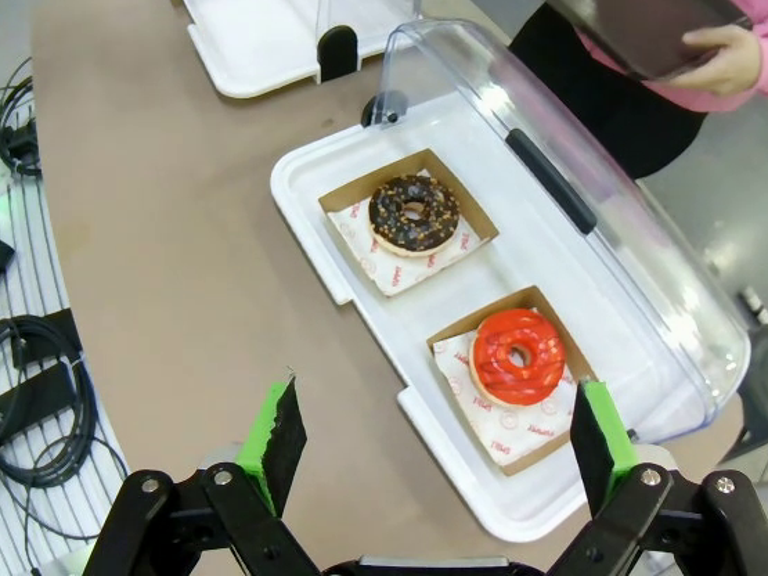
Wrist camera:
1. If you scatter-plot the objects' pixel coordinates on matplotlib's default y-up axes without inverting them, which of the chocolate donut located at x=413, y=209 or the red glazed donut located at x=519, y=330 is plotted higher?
the red glazed donut
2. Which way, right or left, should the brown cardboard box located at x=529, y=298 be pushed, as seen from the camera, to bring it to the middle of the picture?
left
